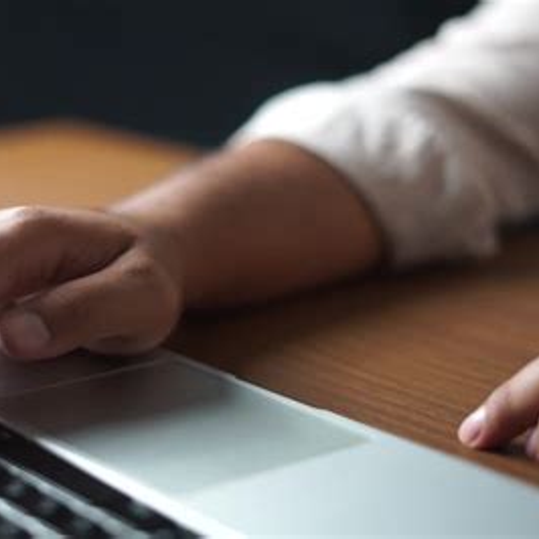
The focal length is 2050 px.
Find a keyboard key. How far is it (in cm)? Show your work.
Location: (138, 515)
Endpoints: (102, 505), (175, 527)
Size in the image = sqrt((175 - 102)**2 + (527 - 505)**2) = 76 px
Real size ~ 1.8 cm
Depth = focal length * real size / size in the image = 2050 * 1.8 / 76 = 48.6 cm
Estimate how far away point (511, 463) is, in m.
0.530
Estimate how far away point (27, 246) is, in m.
0.571
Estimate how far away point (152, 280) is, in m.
0.593
